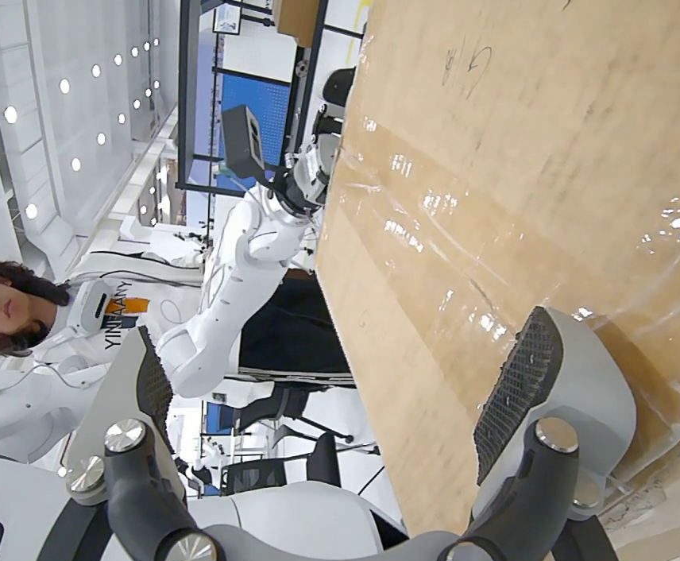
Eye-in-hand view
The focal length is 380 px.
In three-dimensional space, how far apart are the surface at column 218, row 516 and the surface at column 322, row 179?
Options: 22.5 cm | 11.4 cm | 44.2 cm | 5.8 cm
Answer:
44.2 cm
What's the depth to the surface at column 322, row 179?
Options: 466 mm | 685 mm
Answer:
466 mm
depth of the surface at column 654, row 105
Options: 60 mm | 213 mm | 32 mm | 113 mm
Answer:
113 mm
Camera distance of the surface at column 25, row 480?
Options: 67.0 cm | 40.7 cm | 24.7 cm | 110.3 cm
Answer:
40.7 cm
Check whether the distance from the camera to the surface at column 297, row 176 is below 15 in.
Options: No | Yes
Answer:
No
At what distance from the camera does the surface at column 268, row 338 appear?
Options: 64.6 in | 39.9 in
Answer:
39.9 in
